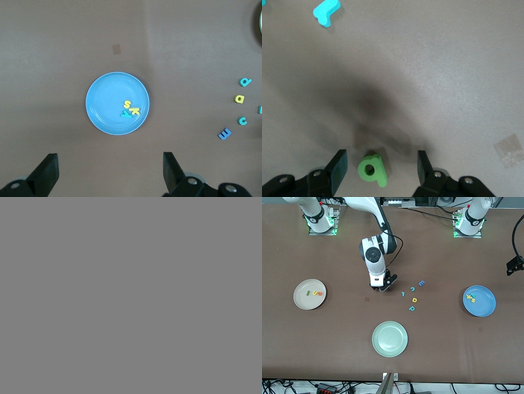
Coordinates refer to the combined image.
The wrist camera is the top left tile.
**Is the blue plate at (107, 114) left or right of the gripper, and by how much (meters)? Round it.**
Left 0.04 meters

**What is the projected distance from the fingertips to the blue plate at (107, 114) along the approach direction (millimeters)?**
402 millimeters

